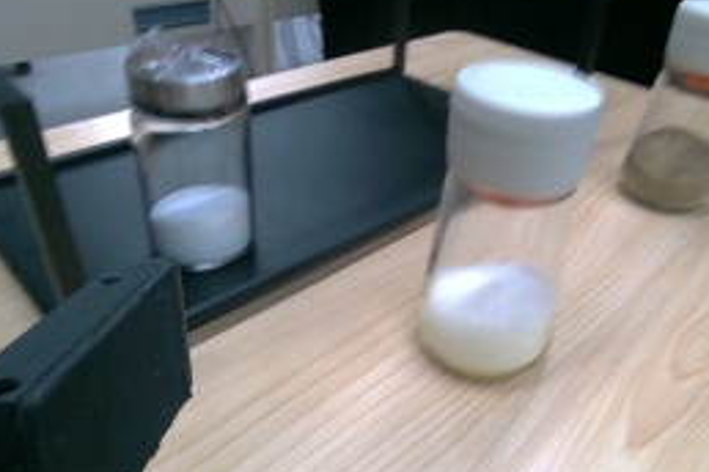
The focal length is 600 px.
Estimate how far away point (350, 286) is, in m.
0.333
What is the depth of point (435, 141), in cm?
46.9
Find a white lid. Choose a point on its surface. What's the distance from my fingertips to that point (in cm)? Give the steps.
Where the fingertips would meet: pixel (441, 285), depth ≈ 11.4 cm
White lid: pixel (526, 102), depth ≈ 20.8 cm
Forward = object depth - fingertip depth = 20.8 - 11.4 = 9.4 cm
Right of the fingertips ≈ 3.8 cm
Down from the fingertips ≈ -5.7 cm
Distance = √(forward² + right² + down²) = √(9.4² + 3.8² + (-5.7)²) = 11.6 cm
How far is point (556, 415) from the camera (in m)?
0.265
